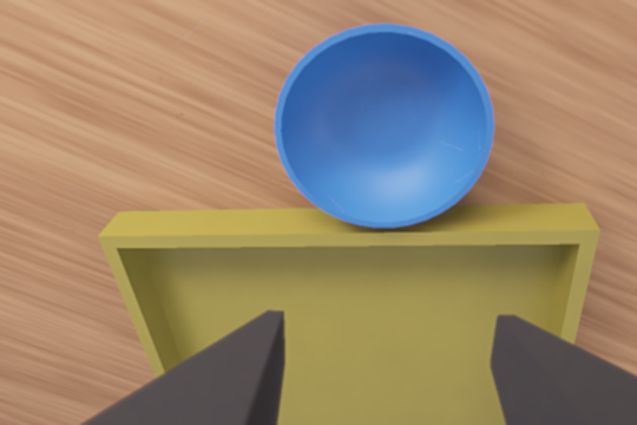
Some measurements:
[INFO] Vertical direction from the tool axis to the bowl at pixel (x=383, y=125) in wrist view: up
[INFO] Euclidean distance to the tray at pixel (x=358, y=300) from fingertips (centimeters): 19.9
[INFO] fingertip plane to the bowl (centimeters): 15.1
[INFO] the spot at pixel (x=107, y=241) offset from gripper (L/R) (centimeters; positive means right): -13.7
